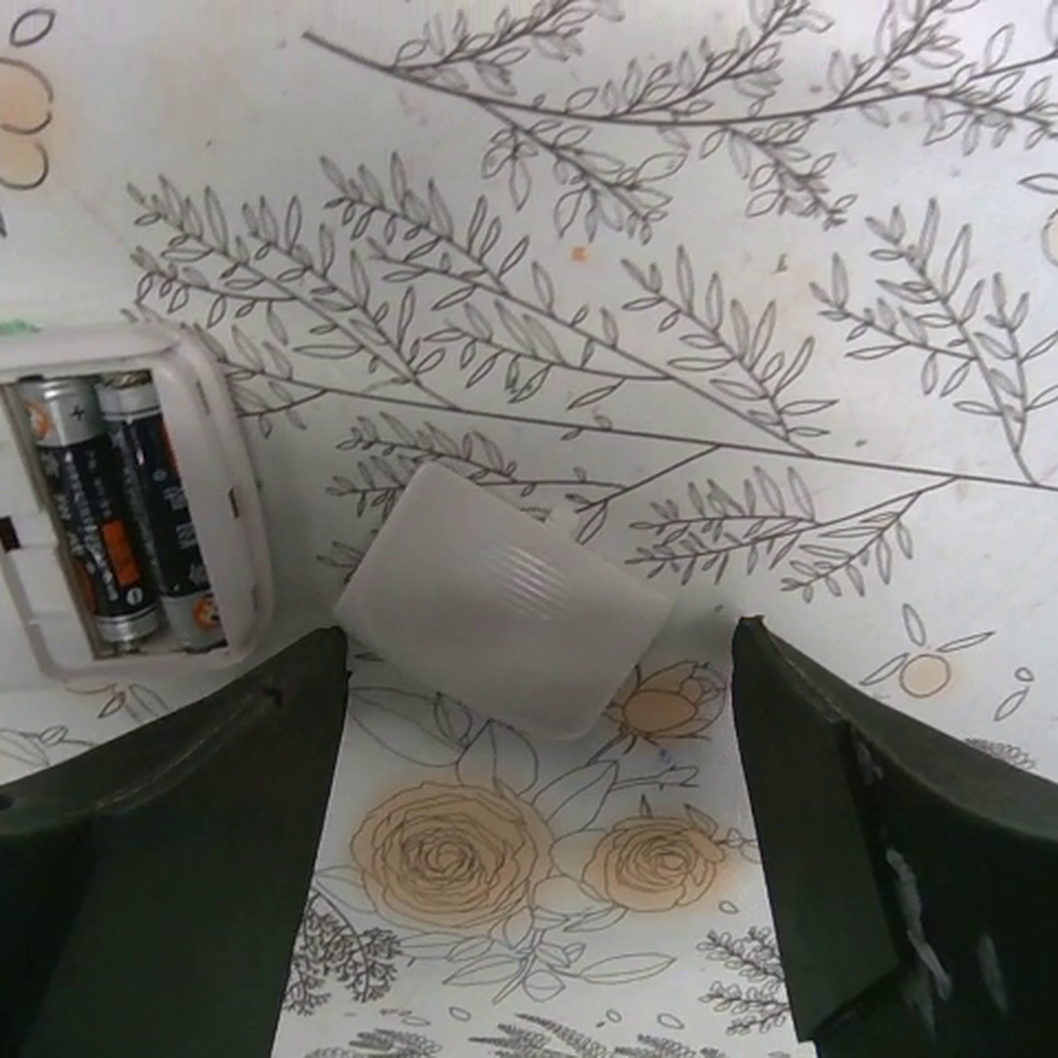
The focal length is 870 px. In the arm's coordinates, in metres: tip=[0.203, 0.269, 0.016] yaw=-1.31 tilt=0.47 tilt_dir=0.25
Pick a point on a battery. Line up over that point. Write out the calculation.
Battery: at (128, 395)
Spot straight below the gripper: (539, 649)
Gap right in the picture: about -0.057 m
Gap up in the picture: about 0.047 m
Picture right, in the arm's axes = (cos(yaw), sin(yaw)) = (cos(-1.31), sin(-1.31)) = (0.258, -0.966)
Picture up, in the arm's axes = (-sin(yaw), cos(yaw)) = (0.966, 0.258)
Move = gap right * picture right + gap up * picture up = -0.057 * (0.258, -0.966) + 0.047 * (0.966, 0.258) = (0.031, 0.067) m
Target = tip + move = (0.203, 0.269) + (0.031, 0.067) = (0.234, 0.336) m
Distance to move = sqrt(0.031^2 + 0.067^2) = 0.074 m
Lined up already (within 0.02 m)? 0.074 >= 0.02, so no
